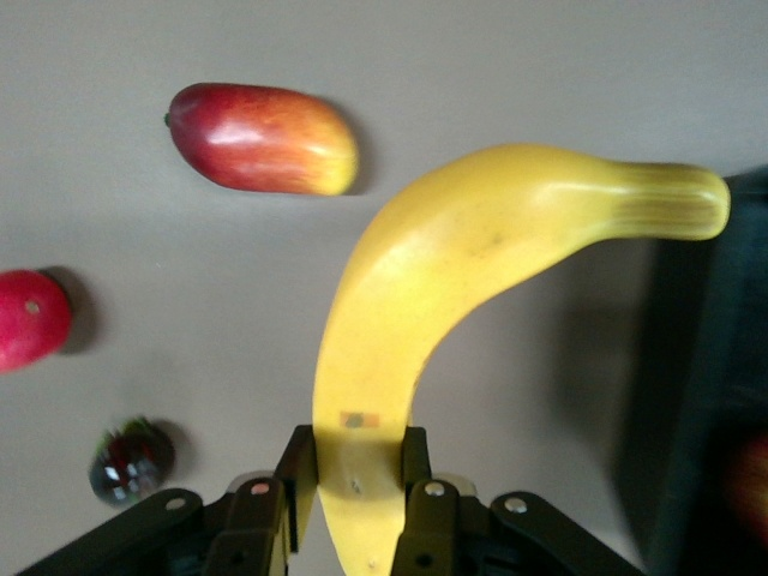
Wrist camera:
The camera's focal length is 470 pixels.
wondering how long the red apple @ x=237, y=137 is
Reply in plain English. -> 11.2 centimeters, roughly.
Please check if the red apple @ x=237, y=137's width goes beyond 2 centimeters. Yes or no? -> Yes.
